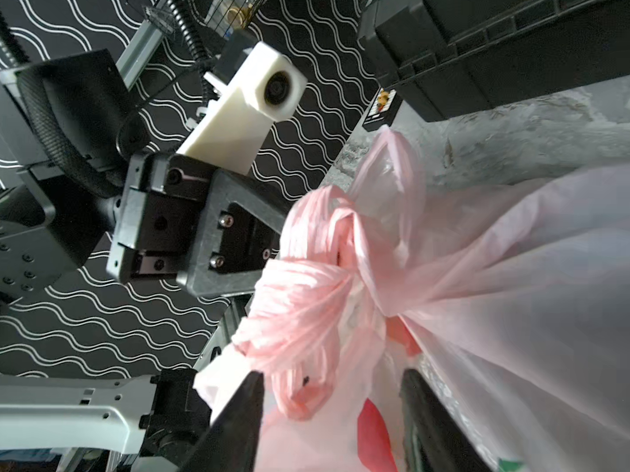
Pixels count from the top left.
How far in the gripper's pointing direction does the black toolbox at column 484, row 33 lie beyond the fingertips?
[A] 26.9 centimeters
[B] 40.2 centimeters
[C] 18.0 centimeters
=> A
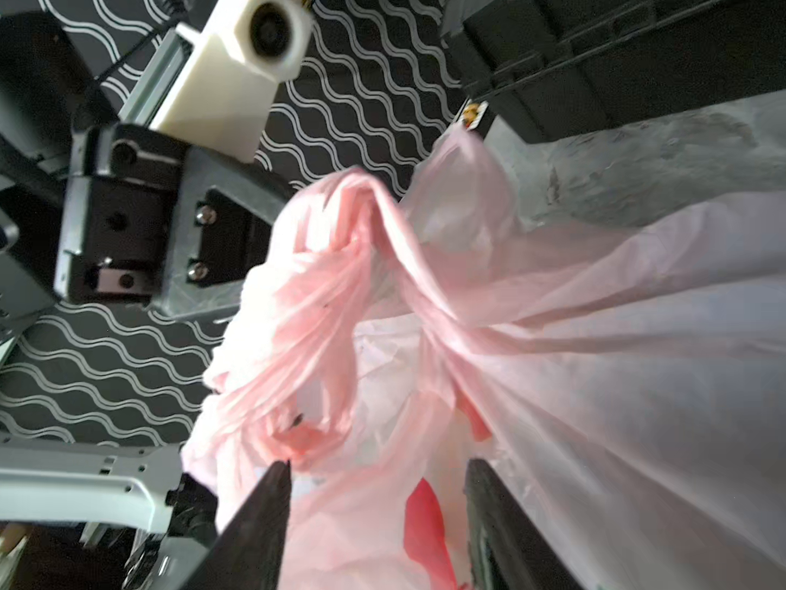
How far in the gripper's pointing direction does the black toolbox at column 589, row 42 lie beyond the fingertips?
[A] 15.8 centimeters
[B] 26.6 centimeters
[C] 5.6 centimeters
[D] 9.4 centimeters
=> B
